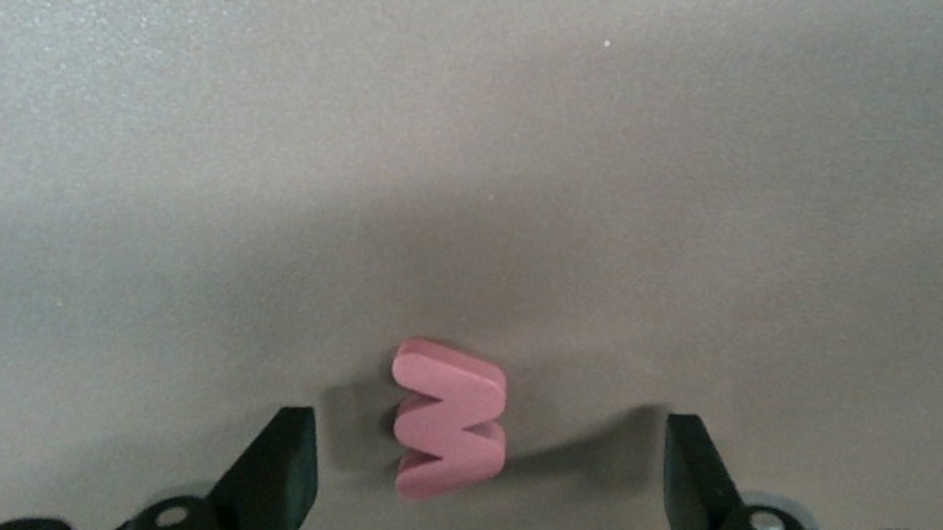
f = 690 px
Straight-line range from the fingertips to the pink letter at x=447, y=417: 0.02 m.
